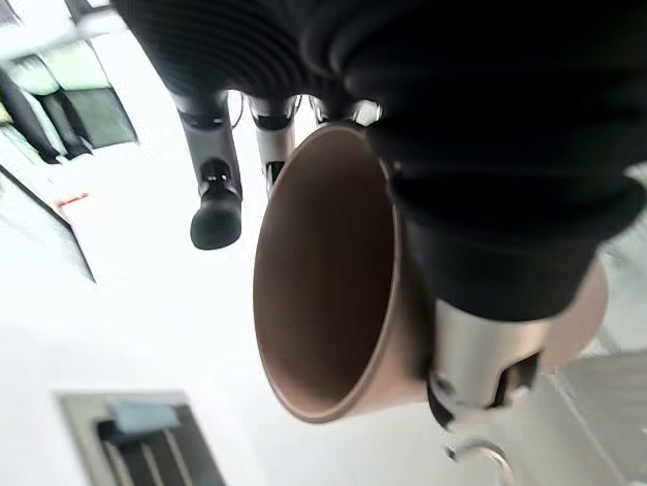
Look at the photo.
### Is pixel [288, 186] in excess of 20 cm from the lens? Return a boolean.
False

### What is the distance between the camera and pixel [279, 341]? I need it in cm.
Around 13.3 cm

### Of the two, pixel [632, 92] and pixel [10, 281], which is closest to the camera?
Pixel [632, 92]

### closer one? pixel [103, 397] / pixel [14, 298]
Pixel [14, 298]

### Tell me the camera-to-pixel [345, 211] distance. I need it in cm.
Around 14.2 cm

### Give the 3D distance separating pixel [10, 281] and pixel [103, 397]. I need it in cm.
Around 14.9 cm

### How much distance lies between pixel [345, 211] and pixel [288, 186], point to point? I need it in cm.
Around 2.7 cm

